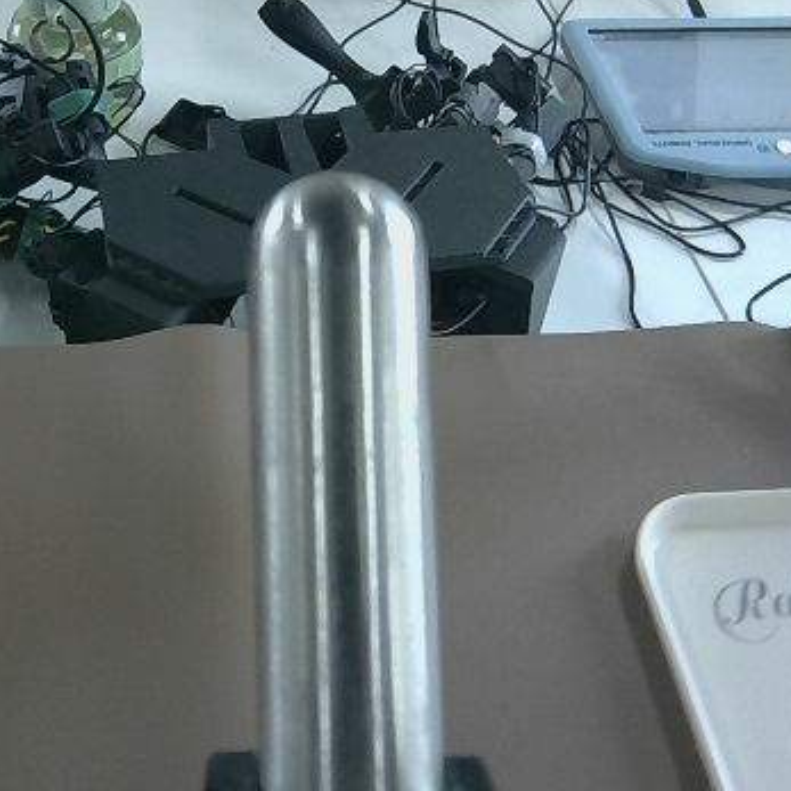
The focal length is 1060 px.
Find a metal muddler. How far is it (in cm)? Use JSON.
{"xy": [343, 299], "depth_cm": 10.3}
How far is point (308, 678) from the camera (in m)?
0.096
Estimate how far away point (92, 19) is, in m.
0.787
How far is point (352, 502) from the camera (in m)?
0.098
